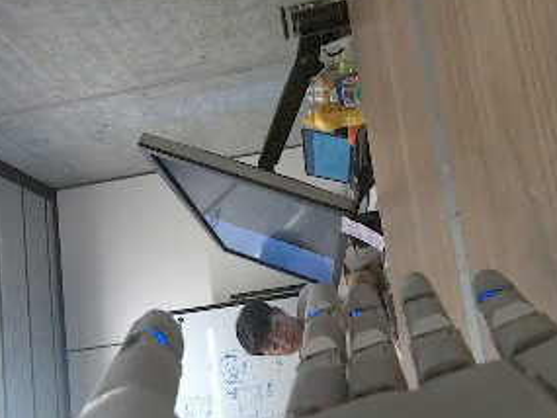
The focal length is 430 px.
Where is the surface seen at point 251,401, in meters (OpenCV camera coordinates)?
(-0.129, 0.824, 1.907)

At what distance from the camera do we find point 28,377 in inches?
78.09

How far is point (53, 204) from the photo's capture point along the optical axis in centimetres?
250.8

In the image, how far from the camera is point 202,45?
1.629 metres

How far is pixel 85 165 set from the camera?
2.330 metres

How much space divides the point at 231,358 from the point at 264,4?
4.396 feet

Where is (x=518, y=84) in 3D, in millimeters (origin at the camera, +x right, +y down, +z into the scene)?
(104, -48, 201)

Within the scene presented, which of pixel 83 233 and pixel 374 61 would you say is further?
pixel 83 233

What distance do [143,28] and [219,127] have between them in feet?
2.395

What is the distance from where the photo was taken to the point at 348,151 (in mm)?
1807

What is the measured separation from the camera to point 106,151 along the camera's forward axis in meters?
2.246

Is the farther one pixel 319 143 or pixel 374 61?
pixel 319 143

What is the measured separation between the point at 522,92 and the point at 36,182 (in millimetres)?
2630

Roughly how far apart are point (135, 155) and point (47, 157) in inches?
16.64

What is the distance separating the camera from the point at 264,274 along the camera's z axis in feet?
7.881

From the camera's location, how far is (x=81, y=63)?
1614mm

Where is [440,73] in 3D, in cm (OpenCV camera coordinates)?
(10.5, -7.8, 30.0)

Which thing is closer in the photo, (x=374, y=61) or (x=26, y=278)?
(x=374, y=61)

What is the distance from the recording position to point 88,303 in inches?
93.67

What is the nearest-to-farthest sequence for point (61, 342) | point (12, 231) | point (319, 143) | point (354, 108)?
point (354, 108), point (319, 143), point (12, 231), point (61, 342)

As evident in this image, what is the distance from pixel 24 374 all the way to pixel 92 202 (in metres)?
0.954

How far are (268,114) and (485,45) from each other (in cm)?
194.7

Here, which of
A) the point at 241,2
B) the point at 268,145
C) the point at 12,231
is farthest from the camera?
the point at 12,231
